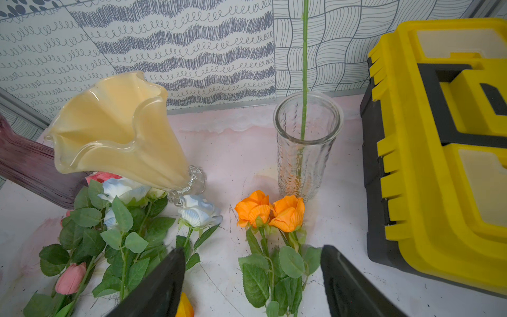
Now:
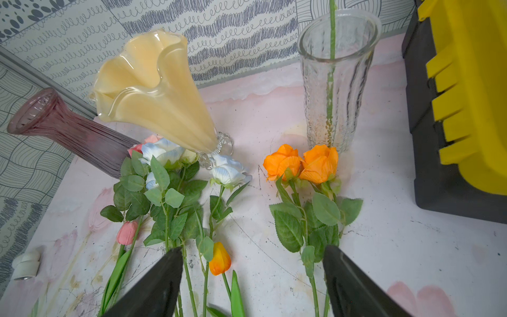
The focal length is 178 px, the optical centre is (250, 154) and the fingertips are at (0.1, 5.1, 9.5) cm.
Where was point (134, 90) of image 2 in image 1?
[103, 145]
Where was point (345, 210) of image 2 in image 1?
[309, 259]
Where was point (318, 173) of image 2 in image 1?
[286, 223]
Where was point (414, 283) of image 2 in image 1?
out of view
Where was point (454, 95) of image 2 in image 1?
[396, 180]
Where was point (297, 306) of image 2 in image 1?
out of view
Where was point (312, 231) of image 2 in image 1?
[278, 281]
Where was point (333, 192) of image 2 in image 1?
[299, 242]
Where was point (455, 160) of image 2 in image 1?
[396, 239]
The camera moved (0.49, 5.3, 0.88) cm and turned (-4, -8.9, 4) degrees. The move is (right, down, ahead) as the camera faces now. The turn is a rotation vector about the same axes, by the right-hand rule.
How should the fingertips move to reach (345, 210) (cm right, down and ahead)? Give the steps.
In image 1: (309, 259)
Lens distortion: small, but non-square pixels can throw off triangulation
Depth by eye ≈ 28.0 cm
Right of the camera ≈ 15.0 cm
Down from the camera ≈ 8.2 cm
From the fingertips = (right, down, depth) - fingertips = (15.0, 8.2, 28.0) - (0.1, 5.1, 9.5) = (14.9, 3.1, 18.5) cm
If I closed now, would that point be between the fingertips? no
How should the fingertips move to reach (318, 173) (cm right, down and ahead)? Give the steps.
In image 1: (286, 223)
Lens distortion: small, but non-square pixels can throw off triangulation
Depth by eye ≈ 28.2 cm
Right of the camera ≈ 10.7 cm
Down from the camera ≈ 2.8 cm
From the fingertips = (right, down, depth) - fingertips = (10.7, 2.8, 28.2) - (0.1, 5.1, 9.5) = (10.6, -2.3, 18.7) cm
If I closed now, would that point be between the fingertips? no
